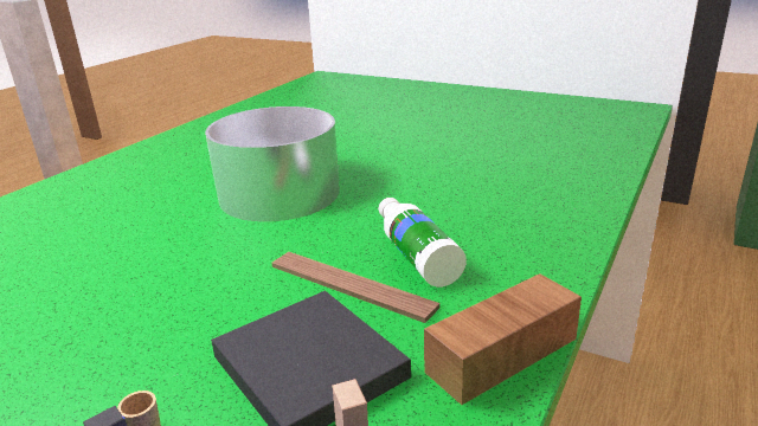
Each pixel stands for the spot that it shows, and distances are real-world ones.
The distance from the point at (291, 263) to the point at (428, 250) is 18.0 cm.
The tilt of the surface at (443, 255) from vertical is 0°.
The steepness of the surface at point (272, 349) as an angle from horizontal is 0°.
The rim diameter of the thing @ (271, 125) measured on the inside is 18.3 cm.
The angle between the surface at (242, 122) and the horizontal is 90°.
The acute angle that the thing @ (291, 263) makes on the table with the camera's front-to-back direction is 55°.
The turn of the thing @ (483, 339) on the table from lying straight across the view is 34°.
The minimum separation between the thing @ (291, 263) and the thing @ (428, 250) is 2.2 cm.
